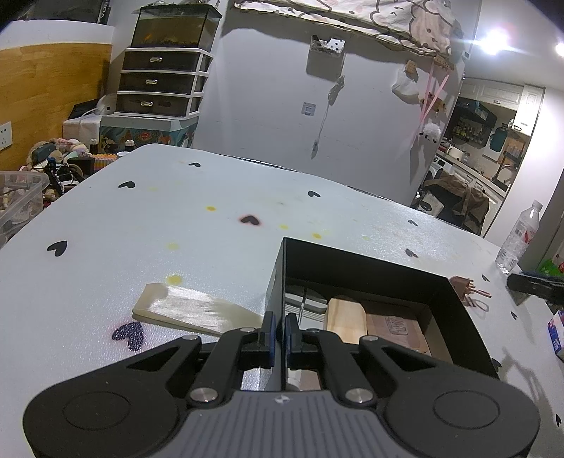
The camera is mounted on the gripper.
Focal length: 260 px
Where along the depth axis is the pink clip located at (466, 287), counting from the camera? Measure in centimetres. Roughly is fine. It's roughly 35cm from the lens.
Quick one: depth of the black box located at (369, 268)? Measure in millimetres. Somewhere near 248mm.
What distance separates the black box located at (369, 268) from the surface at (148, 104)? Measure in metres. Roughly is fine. About 0.98m, straight-line.
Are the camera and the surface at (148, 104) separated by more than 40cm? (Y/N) Y.
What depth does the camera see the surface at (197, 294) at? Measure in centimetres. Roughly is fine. Roughly 23cm from the viewpoint.
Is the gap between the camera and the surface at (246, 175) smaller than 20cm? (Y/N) N.
